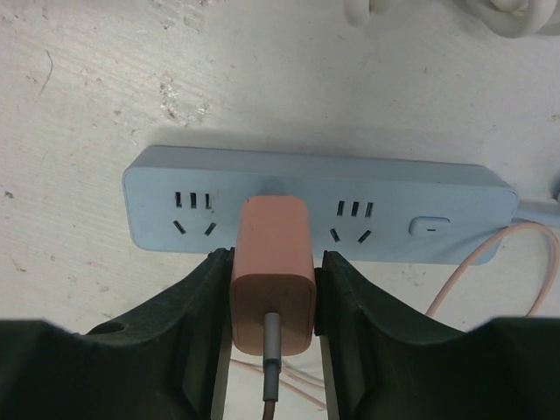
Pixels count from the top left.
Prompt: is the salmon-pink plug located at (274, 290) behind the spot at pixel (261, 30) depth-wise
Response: nope

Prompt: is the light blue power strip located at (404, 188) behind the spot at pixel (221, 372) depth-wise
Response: yep

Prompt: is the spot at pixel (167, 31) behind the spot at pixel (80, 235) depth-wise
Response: nope

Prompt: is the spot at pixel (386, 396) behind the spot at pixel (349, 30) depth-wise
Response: nope

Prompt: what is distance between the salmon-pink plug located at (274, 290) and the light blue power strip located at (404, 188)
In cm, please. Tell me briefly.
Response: Close to 7.8 cm.

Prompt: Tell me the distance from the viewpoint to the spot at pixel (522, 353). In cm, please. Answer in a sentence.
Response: The depth is 3.1 cm.

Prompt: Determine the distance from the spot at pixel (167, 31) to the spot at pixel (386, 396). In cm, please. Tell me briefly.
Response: Straight line: 15.1 cm.

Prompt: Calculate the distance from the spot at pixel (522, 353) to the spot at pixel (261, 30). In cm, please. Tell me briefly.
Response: ~15.0 cm

